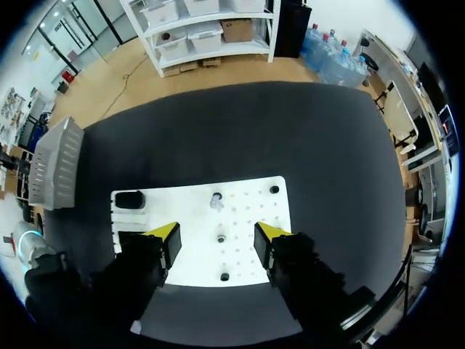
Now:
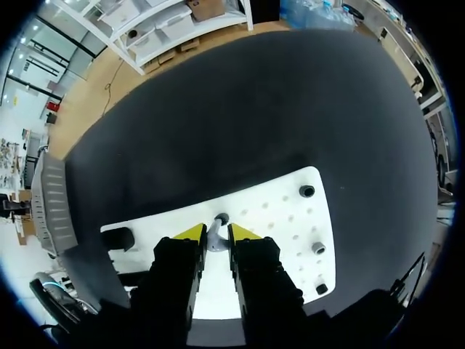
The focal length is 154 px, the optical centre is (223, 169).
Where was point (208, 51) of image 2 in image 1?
[231, 84]
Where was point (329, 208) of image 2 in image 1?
[289, 205]
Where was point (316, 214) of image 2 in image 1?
[279, 207]
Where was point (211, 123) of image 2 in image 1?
[222, 136]
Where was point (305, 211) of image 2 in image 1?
[272, 204]
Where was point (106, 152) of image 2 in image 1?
[135, 135]
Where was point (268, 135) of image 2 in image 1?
[257, 151]
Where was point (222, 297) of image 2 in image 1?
[201, 262]
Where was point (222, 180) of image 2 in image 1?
[221, 173]
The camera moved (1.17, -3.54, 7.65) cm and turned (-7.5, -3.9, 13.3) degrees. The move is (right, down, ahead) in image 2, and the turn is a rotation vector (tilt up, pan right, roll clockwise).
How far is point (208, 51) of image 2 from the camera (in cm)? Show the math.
Same point in image 1: (231, 84)
Lens distortion: too large to triangulate
Estimated depth: about 17.1 cm
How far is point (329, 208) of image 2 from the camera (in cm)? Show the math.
Same point in image 1: (289, 205)
Lens distortion: too large to triangulate
Estimated depth: about 12.2 cm
